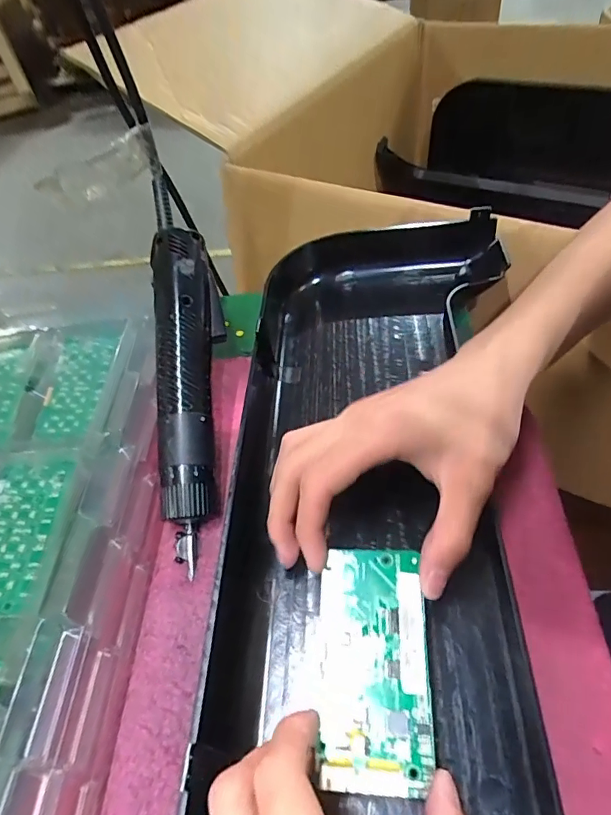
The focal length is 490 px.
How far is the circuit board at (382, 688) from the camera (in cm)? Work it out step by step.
Endpoints: (375, 550), (374, 795)
Real span ~ 10.9 cm
Span in pixels = sqrt((375 - 374)**2 + (795 - 550)**2) = 245 px
Depth = focal length * real span / span in pixels = 490 * 10.9 / 245 = 21.8 cm
